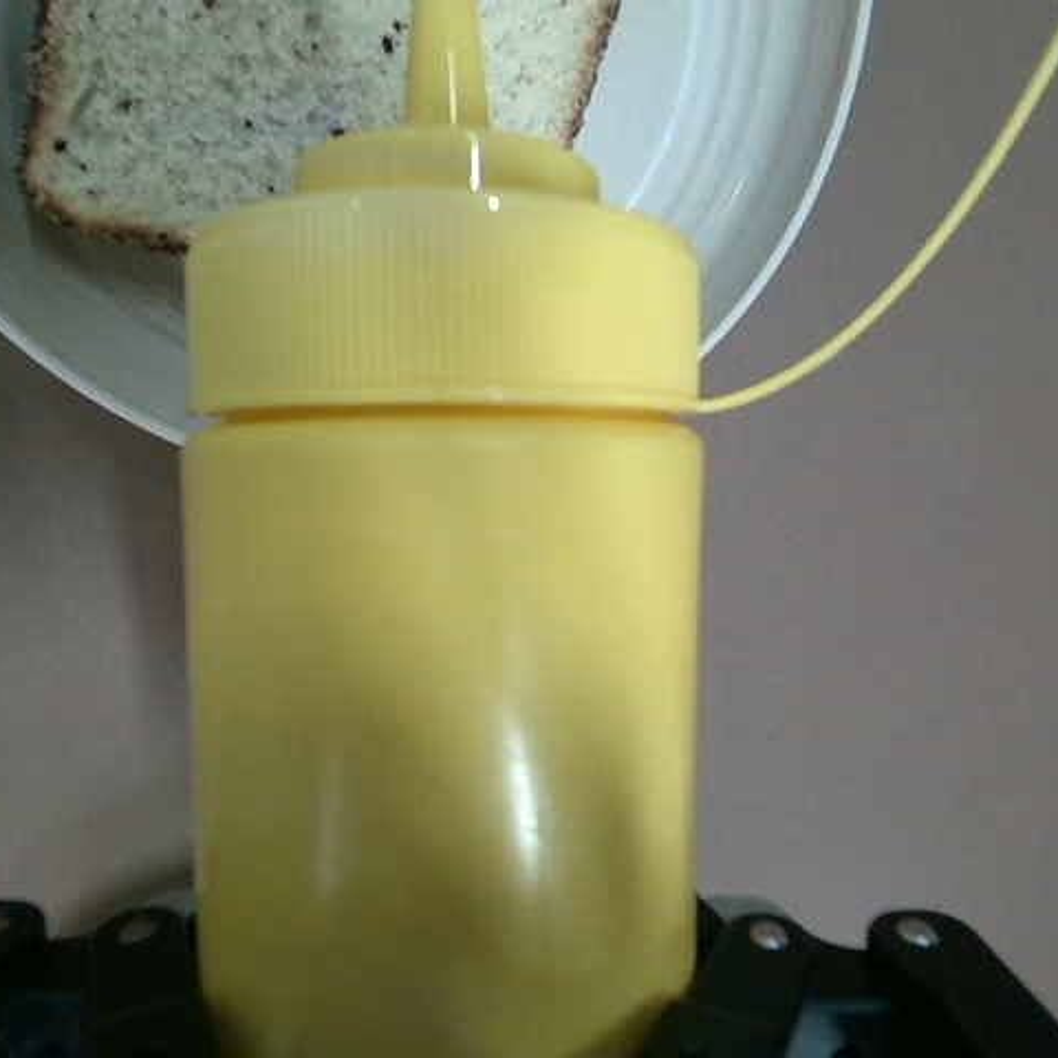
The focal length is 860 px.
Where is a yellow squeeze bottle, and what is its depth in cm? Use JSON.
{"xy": [441, 486], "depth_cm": 7.6}
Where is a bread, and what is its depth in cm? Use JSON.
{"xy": [173, 109], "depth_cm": 16.4}
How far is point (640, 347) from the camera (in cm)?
8.3
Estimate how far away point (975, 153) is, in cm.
22.8
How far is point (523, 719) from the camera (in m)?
0.080
